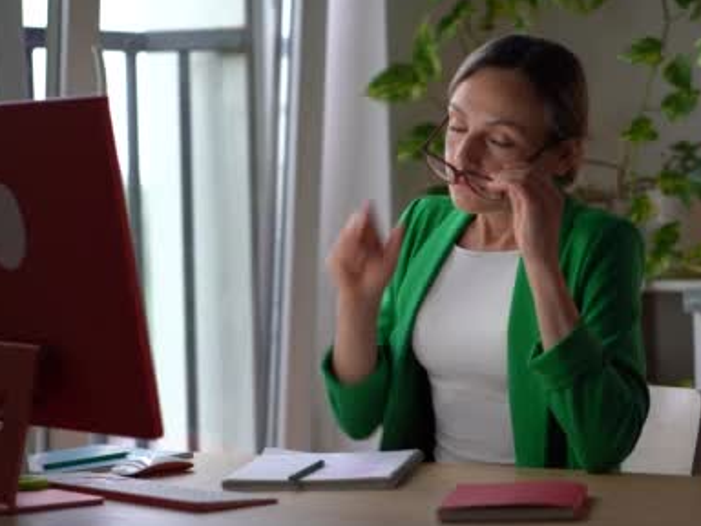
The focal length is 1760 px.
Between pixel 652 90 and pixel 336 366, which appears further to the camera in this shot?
pixel 652 90

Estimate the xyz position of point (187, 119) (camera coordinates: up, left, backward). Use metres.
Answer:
(0.32, 0.36, -3.88)

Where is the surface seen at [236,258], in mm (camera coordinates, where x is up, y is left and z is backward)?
(11, 264, -4075)

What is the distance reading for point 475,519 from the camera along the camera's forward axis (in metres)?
2.04

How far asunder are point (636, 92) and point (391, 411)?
2092mm

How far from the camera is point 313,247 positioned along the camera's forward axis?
13.8ft

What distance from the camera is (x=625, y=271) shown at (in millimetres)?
2535

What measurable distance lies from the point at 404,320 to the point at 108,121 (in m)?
0.79

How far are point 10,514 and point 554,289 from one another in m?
0.76

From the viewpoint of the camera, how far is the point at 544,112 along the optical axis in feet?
8.57

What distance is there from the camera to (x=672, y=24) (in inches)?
175

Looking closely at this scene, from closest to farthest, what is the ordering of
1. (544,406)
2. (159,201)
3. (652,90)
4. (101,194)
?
(101,194) < (544,406) < (159,201) < (652,90)

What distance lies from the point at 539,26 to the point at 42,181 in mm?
2631

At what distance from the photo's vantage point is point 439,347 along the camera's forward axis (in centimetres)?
262

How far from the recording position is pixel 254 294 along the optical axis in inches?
163

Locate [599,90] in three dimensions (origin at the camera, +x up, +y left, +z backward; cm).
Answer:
(45, -65, -455)

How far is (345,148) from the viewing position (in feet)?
14.2

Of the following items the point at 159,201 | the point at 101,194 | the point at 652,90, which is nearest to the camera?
the point at 101,194

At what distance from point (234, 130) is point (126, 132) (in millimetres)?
411

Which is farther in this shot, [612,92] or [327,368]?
[612,92]

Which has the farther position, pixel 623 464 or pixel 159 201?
pixel 159 201

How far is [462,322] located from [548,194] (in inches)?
12.1

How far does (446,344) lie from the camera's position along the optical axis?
2619mm
